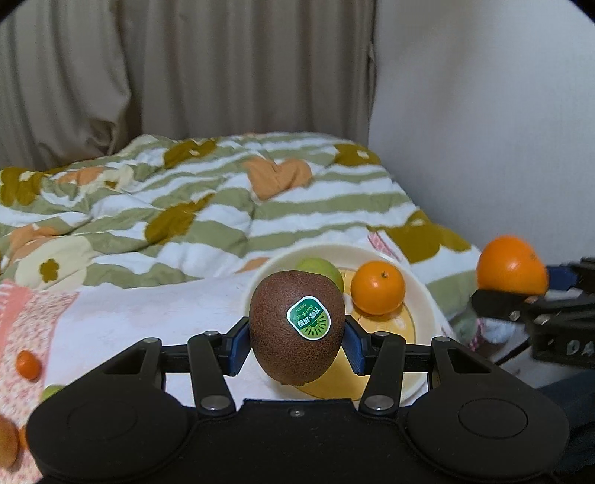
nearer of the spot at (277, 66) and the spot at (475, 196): the spot at (475, 196)
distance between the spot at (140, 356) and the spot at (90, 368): 22.8 cm
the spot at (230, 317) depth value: 28.5 cm
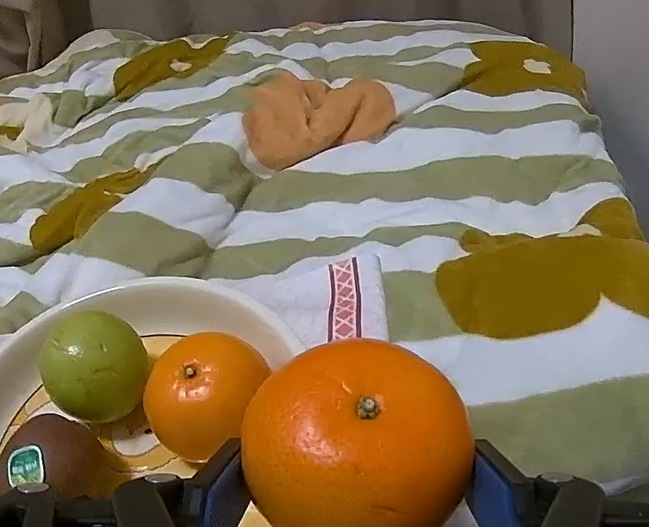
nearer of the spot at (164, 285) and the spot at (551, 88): the spot at (164, 285)
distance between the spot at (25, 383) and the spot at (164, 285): 9.8 cm
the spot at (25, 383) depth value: 28.9 cm
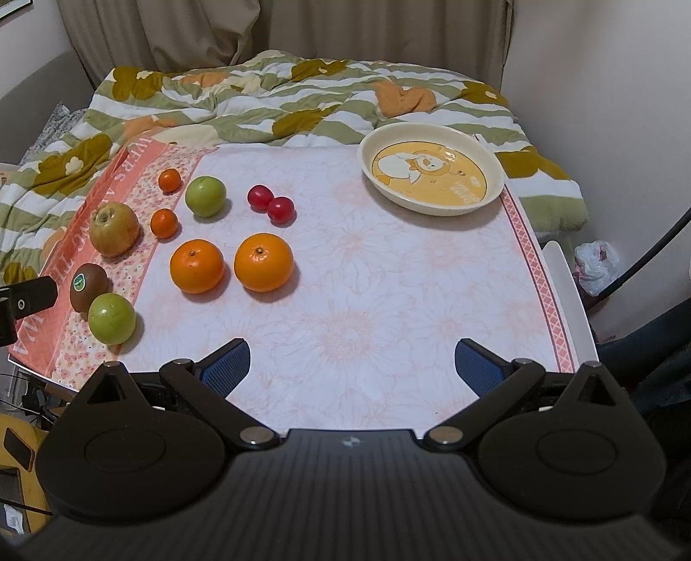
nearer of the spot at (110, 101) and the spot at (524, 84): the spot at (110, 101)
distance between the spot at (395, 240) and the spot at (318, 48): 136.1 cm
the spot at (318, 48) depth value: 126.6 cm
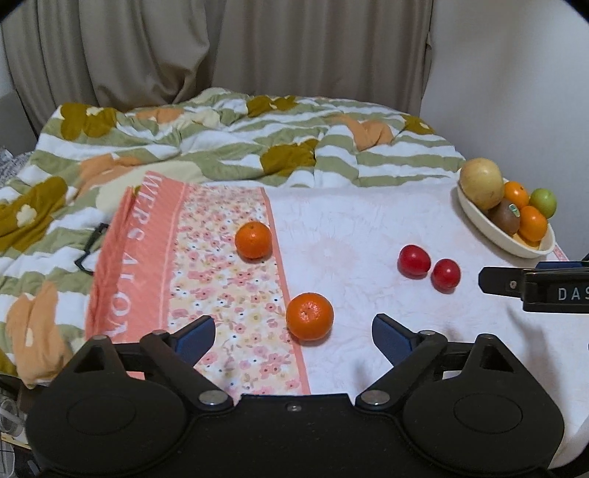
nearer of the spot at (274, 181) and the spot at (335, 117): the spot at (274, 181)
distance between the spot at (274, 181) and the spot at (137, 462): 66.7 cm
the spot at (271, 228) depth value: 29.4 cm
